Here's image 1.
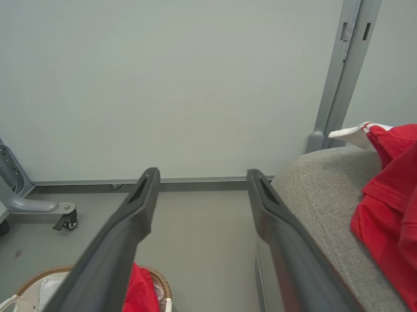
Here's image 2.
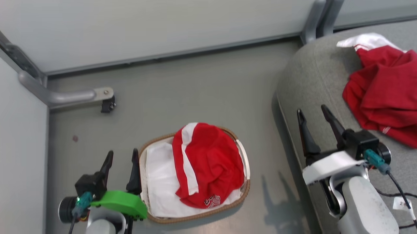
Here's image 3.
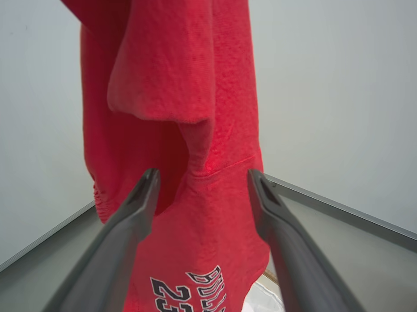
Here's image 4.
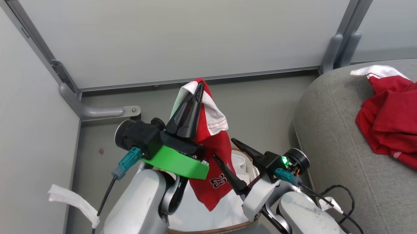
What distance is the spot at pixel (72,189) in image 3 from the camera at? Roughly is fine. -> 55 cm
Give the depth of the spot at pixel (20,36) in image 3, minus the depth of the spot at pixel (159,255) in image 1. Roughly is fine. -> -23 cm
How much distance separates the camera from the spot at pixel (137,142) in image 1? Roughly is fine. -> 65 cm
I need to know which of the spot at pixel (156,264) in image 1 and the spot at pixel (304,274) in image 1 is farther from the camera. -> The spot at pixel (156,264) in image 1
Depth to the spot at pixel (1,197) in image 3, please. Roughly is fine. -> 42 cm
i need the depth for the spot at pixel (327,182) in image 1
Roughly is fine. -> 30 cm
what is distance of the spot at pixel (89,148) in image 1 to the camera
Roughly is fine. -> 66 cm
